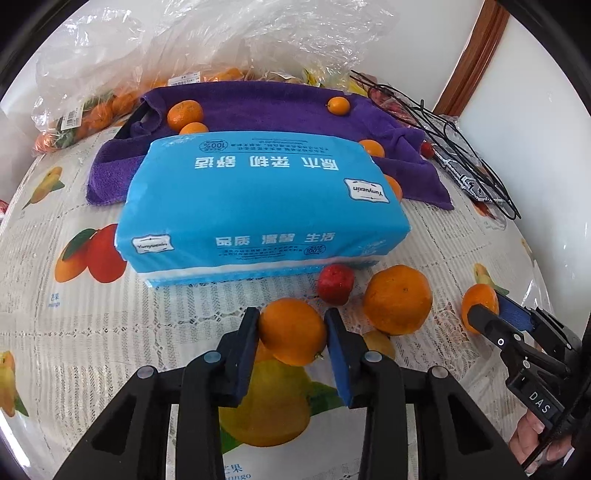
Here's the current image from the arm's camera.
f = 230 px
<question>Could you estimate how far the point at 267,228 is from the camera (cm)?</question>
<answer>~9.7 centimeters</answer>
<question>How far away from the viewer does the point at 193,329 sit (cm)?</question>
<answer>~11.9 centimeters</answer>
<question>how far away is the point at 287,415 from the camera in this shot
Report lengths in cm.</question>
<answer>~9.9 centimeters</answer>
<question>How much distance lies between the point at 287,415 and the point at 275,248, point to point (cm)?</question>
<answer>~8.9 centimeters</answer>
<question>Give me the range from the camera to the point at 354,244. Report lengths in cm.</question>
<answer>~12.0 centimeters</answer>
